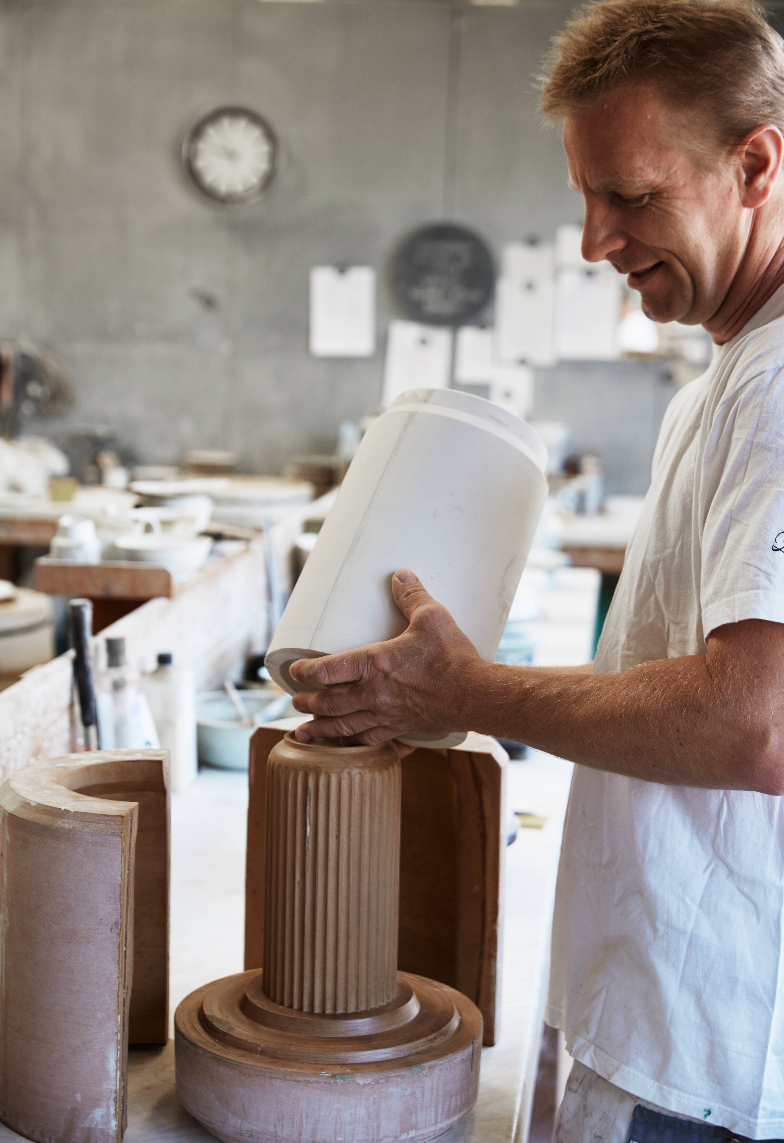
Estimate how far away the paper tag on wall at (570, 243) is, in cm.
653.5
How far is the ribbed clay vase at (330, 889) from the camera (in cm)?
100.5
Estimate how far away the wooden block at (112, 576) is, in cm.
249.4
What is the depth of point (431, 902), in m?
1.222
